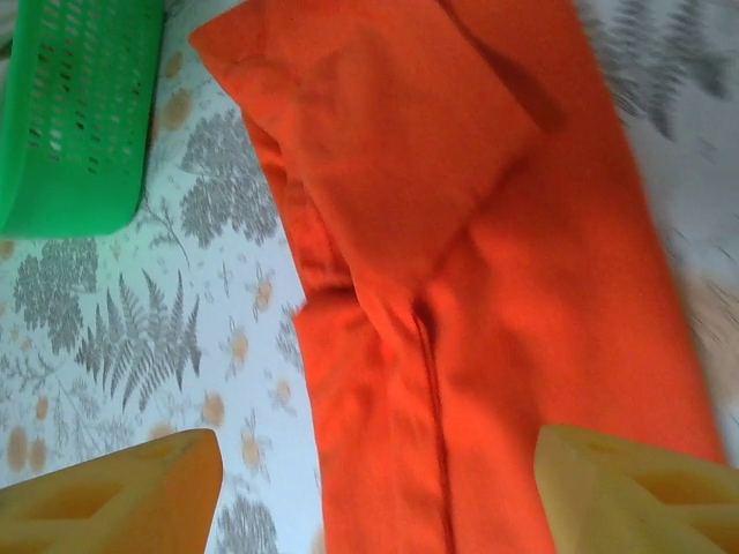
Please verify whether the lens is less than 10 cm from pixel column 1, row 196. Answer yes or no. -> no
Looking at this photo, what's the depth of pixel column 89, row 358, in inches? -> 13.8 in
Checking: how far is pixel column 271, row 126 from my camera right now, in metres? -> 0.238 m
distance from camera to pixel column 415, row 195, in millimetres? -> 179 mm
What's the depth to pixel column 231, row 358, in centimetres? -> 26.5 cm
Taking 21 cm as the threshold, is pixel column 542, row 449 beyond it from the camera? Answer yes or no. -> no
